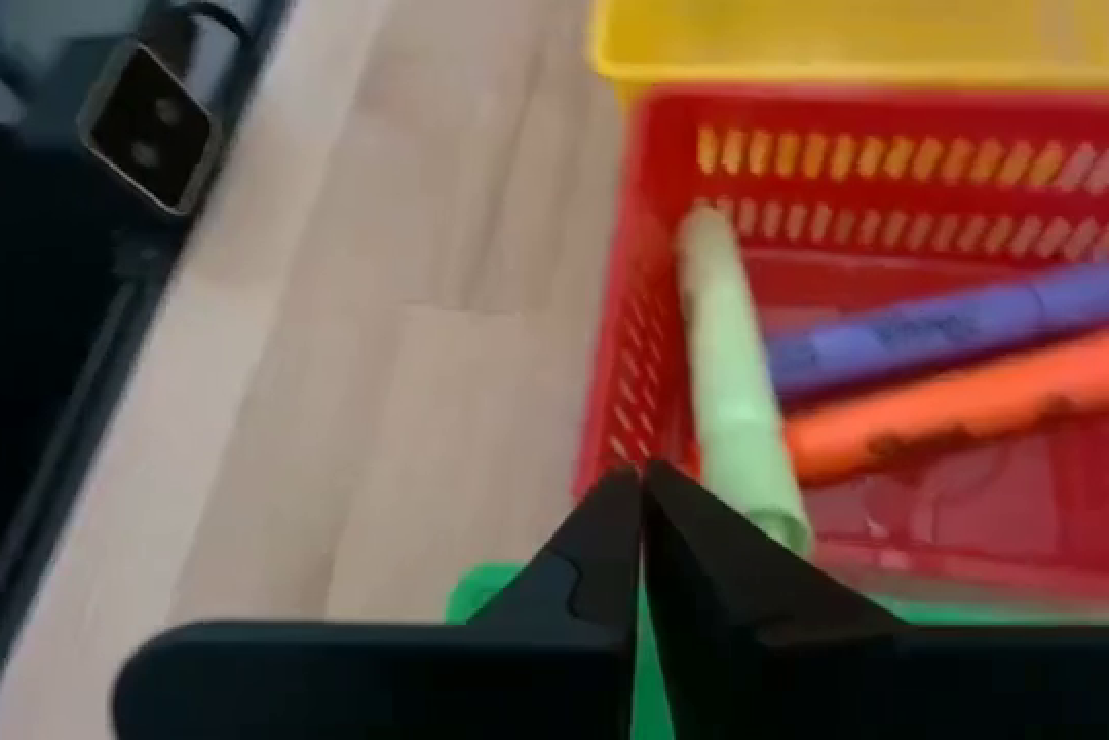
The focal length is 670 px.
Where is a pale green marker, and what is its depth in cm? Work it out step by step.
Position in the image: (734, 391)
Edges: (693, 395), (770, 375)
Span in pixels = √((770 - 693)² + (395 - 375)²) = 80 px
True span ≈ 1.7 cm
Distance from the camera = focal length × true span / span in pixels = 670 × 1.7 / 80 = 14.2 cm
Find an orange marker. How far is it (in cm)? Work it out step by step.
Position in the image: (966, 408)
Edges: (961, 371), (978, 439)
Span in pixels = √((978 - 961)² + (439 - 371)²) = 70 px
True span ≈ 1.8 cm
Distance from the camera = focal length × true span / span in pixels = 670 × 1.8 / 70 = 17.2 cm
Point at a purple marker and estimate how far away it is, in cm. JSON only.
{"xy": [945, 327], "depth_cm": 17.5}
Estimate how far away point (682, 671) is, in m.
0.080
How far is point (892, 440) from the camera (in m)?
0.166
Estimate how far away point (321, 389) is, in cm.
20.9
